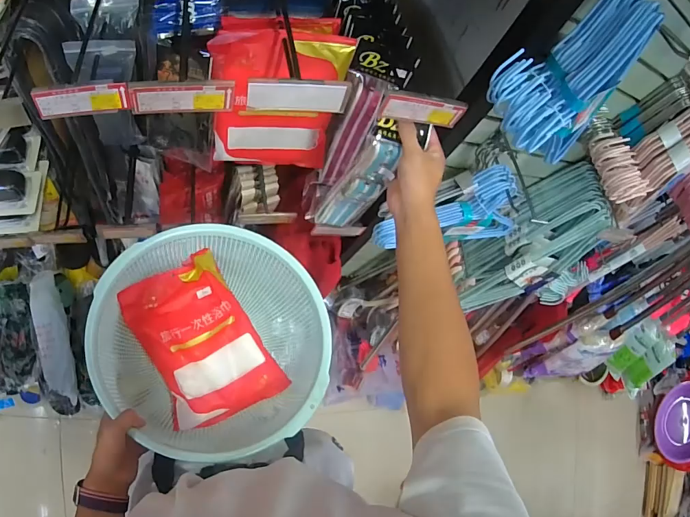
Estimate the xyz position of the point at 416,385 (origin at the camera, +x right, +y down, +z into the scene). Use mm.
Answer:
(80, 130, 431)

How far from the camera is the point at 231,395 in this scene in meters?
0.54

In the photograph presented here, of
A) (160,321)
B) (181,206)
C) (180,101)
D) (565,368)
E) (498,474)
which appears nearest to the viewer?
(498,474)

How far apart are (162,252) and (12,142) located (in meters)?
0.33

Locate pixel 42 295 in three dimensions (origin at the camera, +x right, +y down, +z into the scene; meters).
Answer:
(-0.781, 0.084, 0.892)

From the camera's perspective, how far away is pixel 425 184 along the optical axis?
47.9 centimetres

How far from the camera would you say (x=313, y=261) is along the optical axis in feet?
2.61

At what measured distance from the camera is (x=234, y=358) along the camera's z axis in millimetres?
555

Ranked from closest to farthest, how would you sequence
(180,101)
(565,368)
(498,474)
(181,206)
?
(498,474) → (180,101) → (181,206) → (565,368)

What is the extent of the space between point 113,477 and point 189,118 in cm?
49.6

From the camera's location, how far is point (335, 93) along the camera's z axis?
396mm

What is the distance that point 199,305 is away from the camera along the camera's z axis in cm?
57.3

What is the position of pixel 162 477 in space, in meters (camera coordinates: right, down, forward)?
(-0.210, 0.268, 0.425)

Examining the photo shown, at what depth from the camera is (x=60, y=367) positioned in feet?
2.94

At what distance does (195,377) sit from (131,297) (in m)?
0.16

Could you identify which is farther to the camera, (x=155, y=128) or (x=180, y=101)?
(x=155, y=128)

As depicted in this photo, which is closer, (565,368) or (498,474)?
(498,474)

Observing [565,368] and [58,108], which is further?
[565,368]

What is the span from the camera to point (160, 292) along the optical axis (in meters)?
0.57

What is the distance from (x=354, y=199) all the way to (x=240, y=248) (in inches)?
7.04

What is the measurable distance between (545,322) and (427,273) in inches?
42.02

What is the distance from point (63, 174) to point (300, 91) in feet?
1.78

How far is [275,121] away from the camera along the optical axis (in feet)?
1.84
